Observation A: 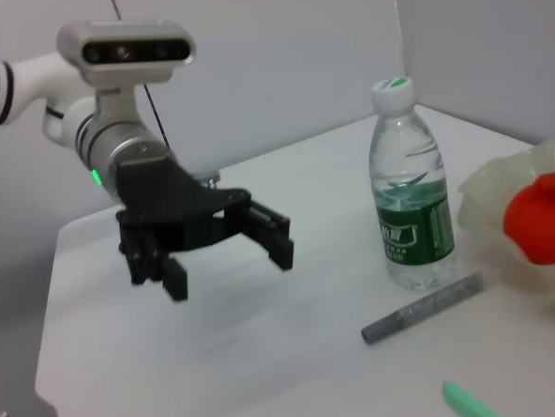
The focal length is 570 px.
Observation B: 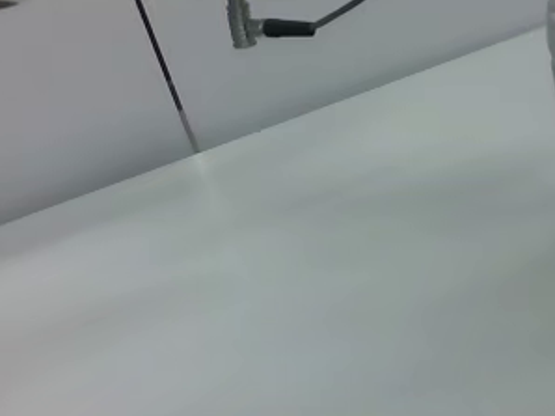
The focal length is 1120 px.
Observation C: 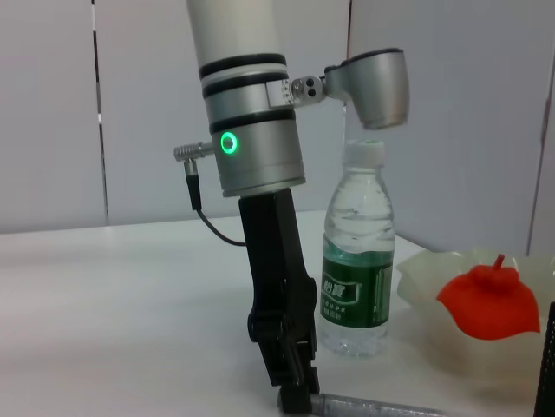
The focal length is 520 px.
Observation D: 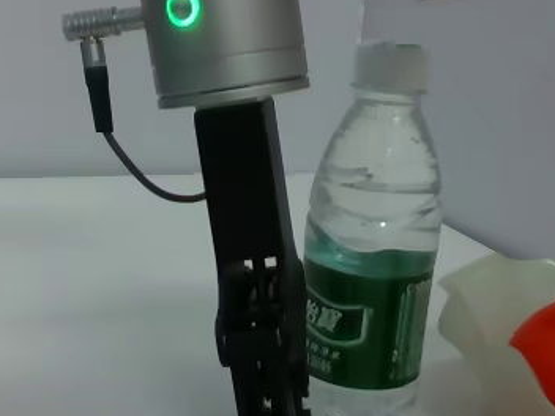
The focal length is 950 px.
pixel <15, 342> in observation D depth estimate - 50.0 cm
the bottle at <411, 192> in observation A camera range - 44.3 cm
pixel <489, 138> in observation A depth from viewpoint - 73.3 cm
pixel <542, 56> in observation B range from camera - 83.9 cm
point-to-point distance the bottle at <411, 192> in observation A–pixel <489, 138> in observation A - 34.4 cm
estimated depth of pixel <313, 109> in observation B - 90.1 cm
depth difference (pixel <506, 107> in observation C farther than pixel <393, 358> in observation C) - 16.5 cm
